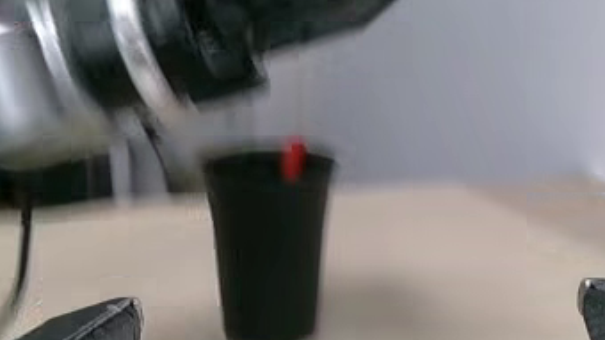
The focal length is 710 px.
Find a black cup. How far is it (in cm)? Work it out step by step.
Position in the image: (269, 317)
Endpoints: (216, 243), (321, 252)
Size in the image = √((321 - 216)² + (252 - 243)²) = 105 px
Physical size ≈ 6.1 cm
Distance from the camera = focal length × physical size / size in the image = 710 × 6.1 / 105 = 41.2 cm
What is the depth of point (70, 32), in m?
0.274
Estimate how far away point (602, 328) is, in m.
0.096
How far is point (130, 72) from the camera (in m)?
0.277
